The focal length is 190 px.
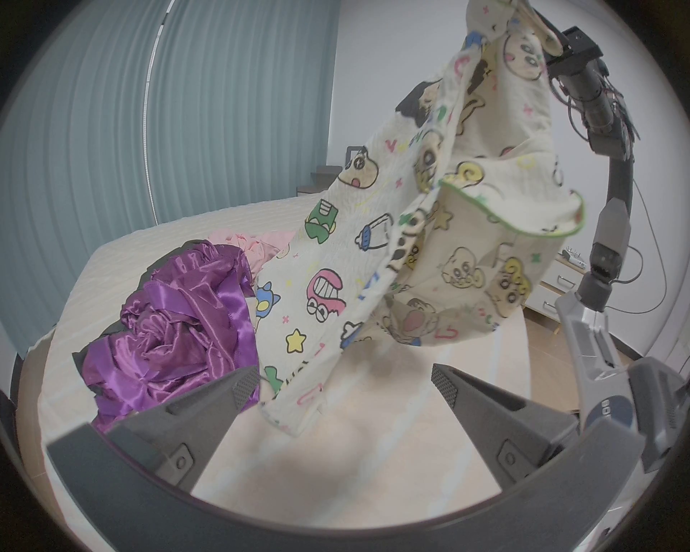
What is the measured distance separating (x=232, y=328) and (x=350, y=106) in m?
2.05

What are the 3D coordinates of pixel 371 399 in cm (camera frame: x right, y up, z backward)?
(3.1, -13.4, -18.0)

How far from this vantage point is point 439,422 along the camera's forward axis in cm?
15.2

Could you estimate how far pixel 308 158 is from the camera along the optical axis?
168.5 centimetres

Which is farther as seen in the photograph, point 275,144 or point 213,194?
point 275,144

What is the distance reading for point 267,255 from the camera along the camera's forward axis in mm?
334

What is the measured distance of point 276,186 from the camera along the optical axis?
4.967ft

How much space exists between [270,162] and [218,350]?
5.438 ft

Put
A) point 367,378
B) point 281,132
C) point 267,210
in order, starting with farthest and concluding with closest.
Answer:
1. point 281,132
2. point 267,210
3. point 367,378

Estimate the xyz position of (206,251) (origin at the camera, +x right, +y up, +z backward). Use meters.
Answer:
(-0.217, 0.039, -0.253)

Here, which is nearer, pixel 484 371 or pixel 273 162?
pixel 484 371

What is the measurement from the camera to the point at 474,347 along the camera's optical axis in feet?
0.79

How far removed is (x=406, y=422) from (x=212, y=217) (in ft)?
3.46

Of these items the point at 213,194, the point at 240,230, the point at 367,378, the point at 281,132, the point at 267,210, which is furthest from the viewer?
the point at 281,132

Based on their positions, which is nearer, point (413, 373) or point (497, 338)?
point (413, 373)

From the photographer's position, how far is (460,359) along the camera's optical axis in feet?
0.73

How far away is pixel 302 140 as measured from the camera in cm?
151.6

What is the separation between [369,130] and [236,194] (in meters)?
1.26

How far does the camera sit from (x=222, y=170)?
42.84 inches

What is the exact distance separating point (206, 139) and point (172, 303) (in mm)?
1420

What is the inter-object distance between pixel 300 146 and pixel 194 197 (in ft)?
3.50

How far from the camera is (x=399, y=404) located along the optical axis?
174 mm

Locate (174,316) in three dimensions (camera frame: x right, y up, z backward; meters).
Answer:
(-0.162, -0.039, -0.138)
